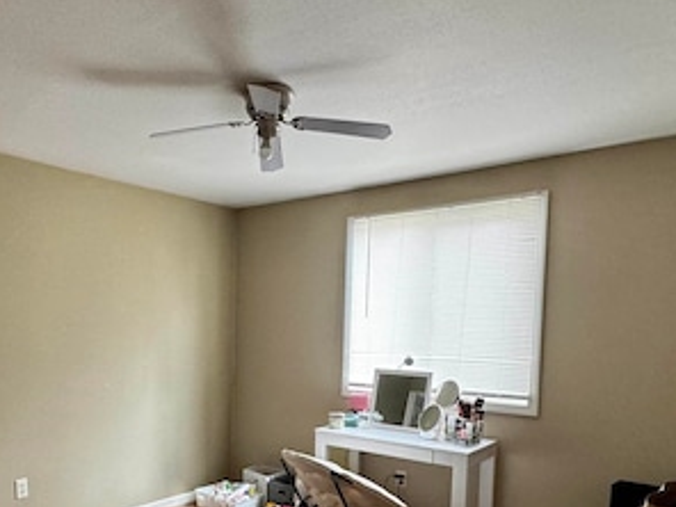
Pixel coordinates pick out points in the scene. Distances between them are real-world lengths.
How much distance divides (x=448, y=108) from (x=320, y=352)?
6.67 feet

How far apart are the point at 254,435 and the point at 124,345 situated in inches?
53.5

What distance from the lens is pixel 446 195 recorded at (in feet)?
13.2

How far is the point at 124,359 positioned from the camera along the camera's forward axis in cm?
380

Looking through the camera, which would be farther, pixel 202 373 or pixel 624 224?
pixel 202 373

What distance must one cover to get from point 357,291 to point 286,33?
93.0 inches

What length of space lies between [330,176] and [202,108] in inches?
54.6

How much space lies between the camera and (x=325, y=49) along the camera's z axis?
2284 mm

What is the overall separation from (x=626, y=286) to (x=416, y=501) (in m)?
1.73

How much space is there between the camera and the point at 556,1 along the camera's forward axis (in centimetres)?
210

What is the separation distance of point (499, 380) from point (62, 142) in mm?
2825

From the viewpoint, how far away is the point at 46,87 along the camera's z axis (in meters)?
2.37

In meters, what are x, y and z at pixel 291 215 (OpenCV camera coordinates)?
(-0.40, -0.25, 4.60)

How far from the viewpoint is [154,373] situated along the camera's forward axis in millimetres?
4007

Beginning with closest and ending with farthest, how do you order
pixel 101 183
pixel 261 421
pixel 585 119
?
pixel 585 119, pixel 101 183, pixel 261 421

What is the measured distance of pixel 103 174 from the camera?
3717 millimetres

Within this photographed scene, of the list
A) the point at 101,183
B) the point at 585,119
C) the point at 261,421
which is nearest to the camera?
the point at 585,119

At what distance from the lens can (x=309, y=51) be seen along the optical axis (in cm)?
229

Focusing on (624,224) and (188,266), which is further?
(188,266)

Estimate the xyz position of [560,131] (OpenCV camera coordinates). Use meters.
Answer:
(1.01, -0.53, 3.30)

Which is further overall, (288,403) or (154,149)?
(288,403)

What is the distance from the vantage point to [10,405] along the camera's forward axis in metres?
3.06

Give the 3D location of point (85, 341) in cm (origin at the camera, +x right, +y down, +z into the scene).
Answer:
(-164, 56, 355)
